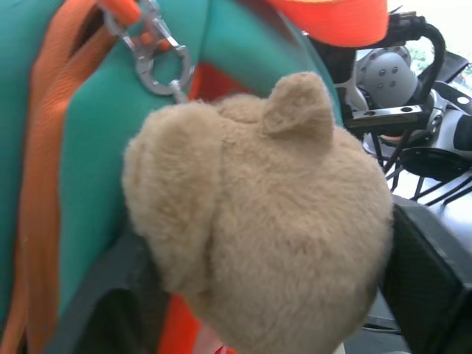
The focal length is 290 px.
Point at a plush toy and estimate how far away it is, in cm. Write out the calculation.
Position in the image: (259, 206)
Edge pixels: (153, 255), (389, 194)
Size in the image = √((389 - 153)² + (255 - 194)²) = 244 px
Actual size ≈ 6.4 cm
Depth = focal length · actual size / size in the image = 290 · 6.4 / 244 = 7.6 cm
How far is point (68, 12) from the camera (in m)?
0.090
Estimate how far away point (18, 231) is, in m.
0.087
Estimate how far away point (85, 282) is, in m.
0.061
